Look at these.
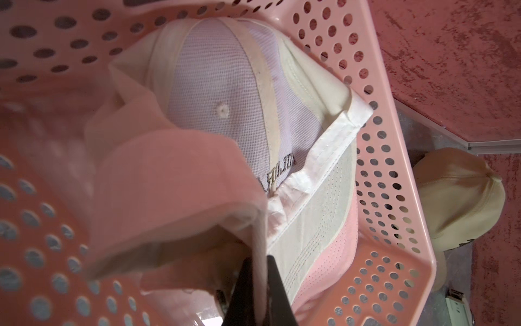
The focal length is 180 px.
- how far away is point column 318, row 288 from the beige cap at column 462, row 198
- Best guess: 25.4 centimeters.
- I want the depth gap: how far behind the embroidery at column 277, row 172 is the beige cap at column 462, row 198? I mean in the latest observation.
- The beige cap at column 462, row 198 is farther by 12.9 centimeters.
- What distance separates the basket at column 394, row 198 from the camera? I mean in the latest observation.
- It's roughly 20.6 centimeters from the lens.
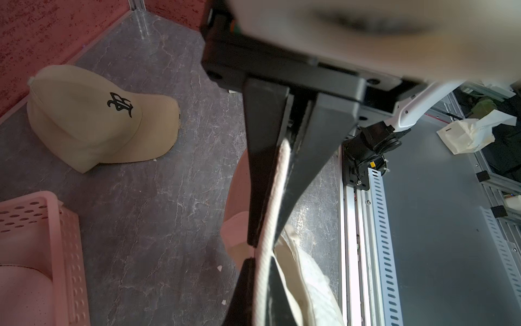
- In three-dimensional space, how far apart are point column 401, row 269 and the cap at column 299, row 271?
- Just about 41.8 centimeters.
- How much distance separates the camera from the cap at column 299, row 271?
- 13.4 centimeters, roughly.
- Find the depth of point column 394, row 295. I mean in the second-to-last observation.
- Approximately 21.0 centimeters.
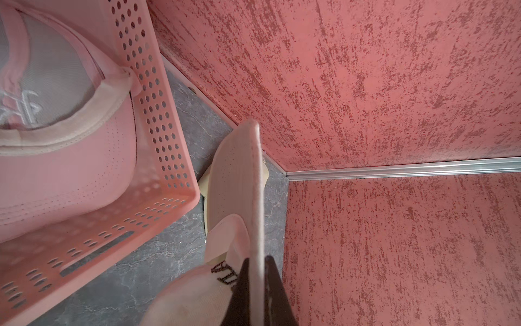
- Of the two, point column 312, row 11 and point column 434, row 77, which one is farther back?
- It's point column 434, row 77.
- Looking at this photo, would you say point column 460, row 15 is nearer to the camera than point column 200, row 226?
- yes
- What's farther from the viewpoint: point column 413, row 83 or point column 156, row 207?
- Point column 413, row 83 is more distant.
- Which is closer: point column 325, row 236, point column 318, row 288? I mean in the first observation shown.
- That would be point column 325, row 236.
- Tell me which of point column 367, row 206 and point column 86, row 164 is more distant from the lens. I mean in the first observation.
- Point column 367, row 206 is deeper.
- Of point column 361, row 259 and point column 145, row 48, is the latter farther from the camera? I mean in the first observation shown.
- no
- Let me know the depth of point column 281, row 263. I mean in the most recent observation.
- Its depth is about 72.4 centimeters.
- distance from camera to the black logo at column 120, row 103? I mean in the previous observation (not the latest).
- 34.6 centimeters, roughly.
